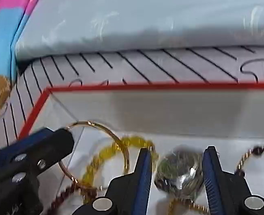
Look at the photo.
Of the spot at column 222, row 141 and the spot at column 148, row 138, the lower depth value goes to the spot at column 222, row 141.
Judging by eye, the spot at column 143, row 97 is 174 mm from the camera.
The z-distance from the camera to the spot at column 53, row 75 is 340 mm.
